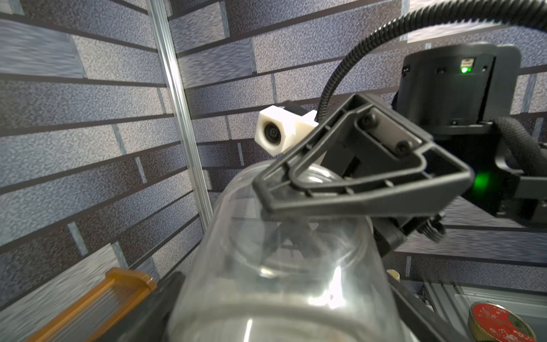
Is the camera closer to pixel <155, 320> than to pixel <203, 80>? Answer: Yes
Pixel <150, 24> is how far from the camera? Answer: Roughly 561 mm
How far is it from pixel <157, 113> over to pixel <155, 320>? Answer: Roughly 638 mm
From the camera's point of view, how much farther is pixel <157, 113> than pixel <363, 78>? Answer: Roughly 117 mm
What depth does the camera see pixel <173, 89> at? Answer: Roughly 611 mm
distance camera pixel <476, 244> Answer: Roughly 511 mm
